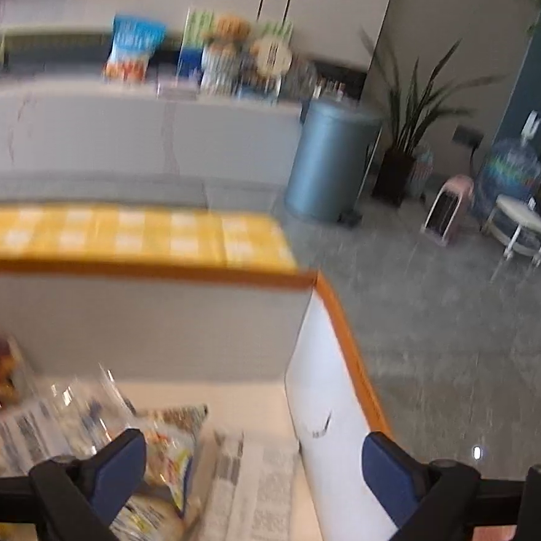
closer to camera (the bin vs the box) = box
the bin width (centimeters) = 23
